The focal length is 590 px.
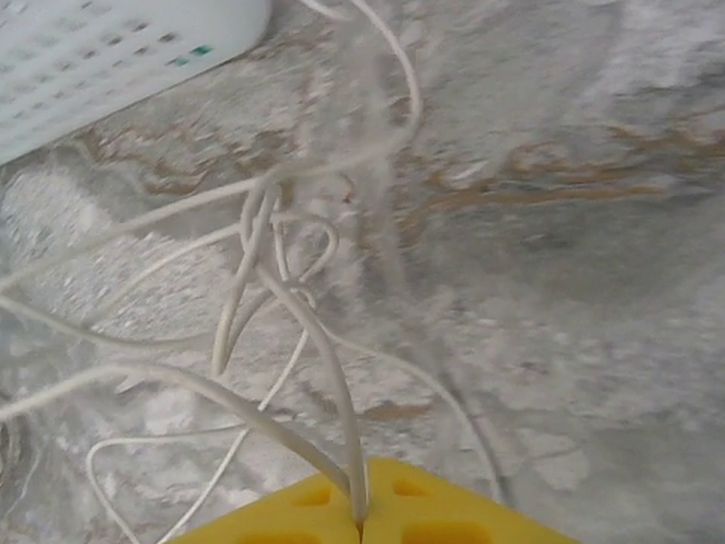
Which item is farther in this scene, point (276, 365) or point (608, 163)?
point (276, 365)

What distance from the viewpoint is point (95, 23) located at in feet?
0.52

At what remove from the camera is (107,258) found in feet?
0.74

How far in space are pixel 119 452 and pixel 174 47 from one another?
13.7cm

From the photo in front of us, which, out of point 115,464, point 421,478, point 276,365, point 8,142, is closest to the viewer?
point 421,478

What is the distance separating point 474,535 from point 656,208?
0.10m

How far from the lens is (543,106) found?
154 mm

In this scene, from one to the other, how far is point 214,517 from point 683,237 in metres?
0.15

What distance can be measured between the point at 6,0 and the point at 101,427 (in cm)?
14.1

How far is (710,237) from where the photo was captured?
0.425ft

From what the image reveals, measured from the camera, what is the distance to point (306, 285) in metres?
0.18

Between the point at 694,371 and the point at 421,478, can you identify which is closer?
the point at 421,478

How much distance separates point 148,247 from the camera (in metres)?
0.21

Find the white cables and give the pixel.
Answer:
(264, 201)

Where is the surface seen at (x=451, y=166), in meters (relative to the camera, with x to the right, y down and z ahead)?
(0.024, -0.029, 0.163)

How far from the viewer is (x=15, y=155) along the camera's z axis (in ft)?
0.82

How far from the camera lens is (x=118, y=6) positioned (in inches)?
5.99

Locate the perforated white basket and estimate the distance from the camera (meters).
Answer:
(67, 15), 0.150 meters

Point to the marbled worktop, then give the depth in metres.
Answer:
[653, 210], 0.136 metres

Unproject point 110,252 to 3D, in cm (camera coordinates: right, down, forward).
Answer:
(-9.7, -0.8, 22.5)
